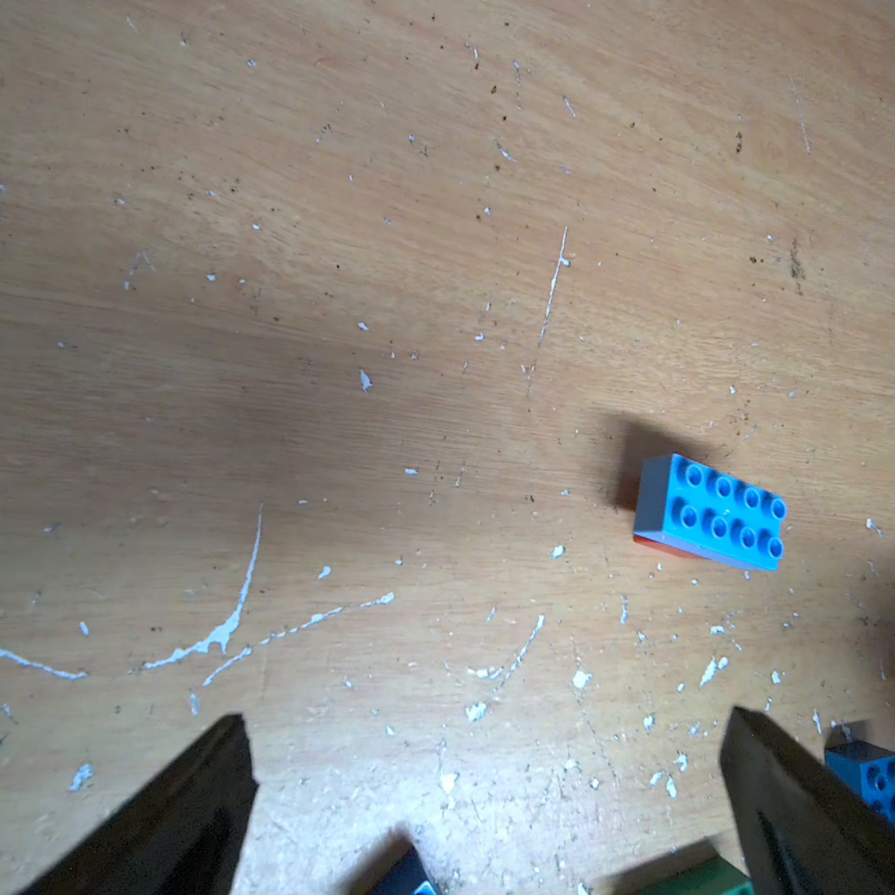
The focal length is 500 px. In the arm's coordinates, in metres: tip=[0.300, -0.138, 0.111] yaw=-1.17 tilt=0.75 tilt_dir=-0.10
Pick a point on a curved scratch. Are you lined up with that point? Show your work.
Curved scratch: pixel (226, 632)
Where the gripper would land if lowered straight down: (367, 641)
Offset right in the image ~ -0.049 m
Offset up in the image ~ 0.005 m
Image right, in the arm's axes = (cos(yaw), sin(yaw)) = (cos(-1.17), sin(-1.17)) = (0.390, -0.921)
Image up, in the arm's axes = (-sin(yaw), cos(yaw)) = (0.921, 0.390)
Move = offset right * image right + offset up * image up = -0.049 * (0.390, -0.921) + 0.005 * (0.921, 0.390) = (-0.015, 0.047) m
Goal = tip + move = (0.300, -0.138) + (-0.015, 0.047) = (0.285, -0.091) m
Length of the move = sqrt((-0.015)**2 + 0.047**2) = 0.049 m
Lined up (within 0.02 m)? 0.049 >= 0.02, so no
